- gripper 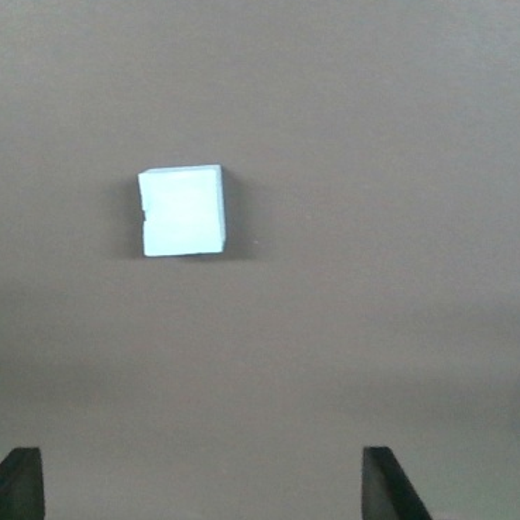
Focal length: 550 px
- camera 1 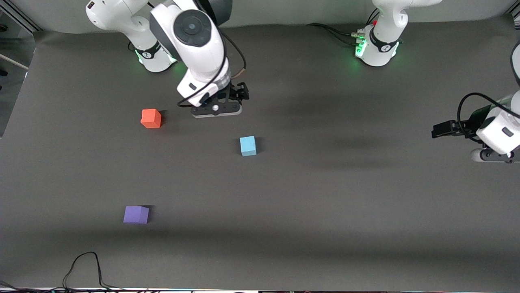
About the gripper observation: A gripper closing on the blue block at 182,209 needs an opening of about 2.4 inches.
